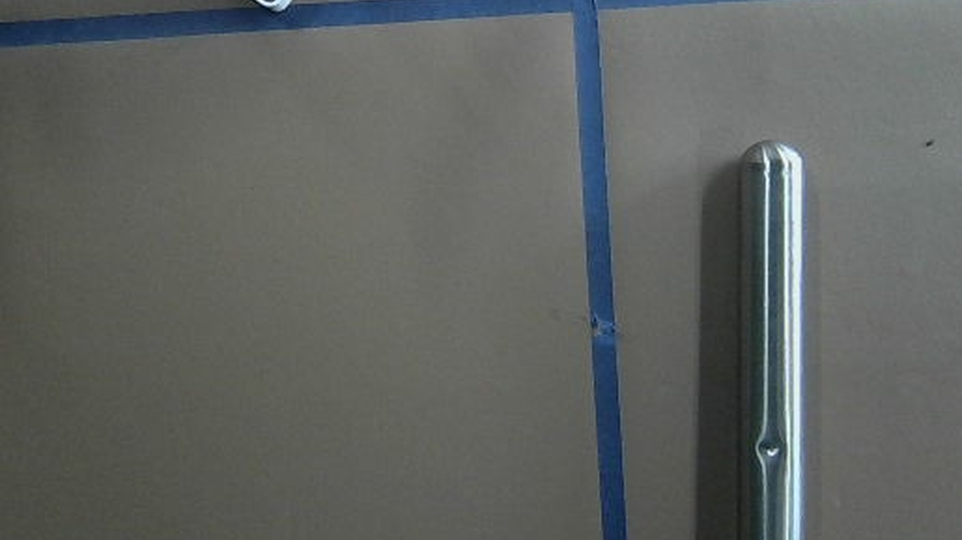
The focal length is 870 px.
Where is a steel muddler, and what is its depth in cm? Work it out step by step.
Pixel: (770, 378)
Edge pixels: (742, 381), (804, 381)
Apparent size = 804 - 742 = 62 px
Physical size ≈ 2.3 cm
Distance = focal length * physical size / apparent size = 870 * 2.3 / 62 = 32.3 cm
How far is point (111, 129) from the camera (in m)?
0.347
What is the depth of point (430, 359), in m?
0.351
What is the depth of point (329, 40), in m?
0.347
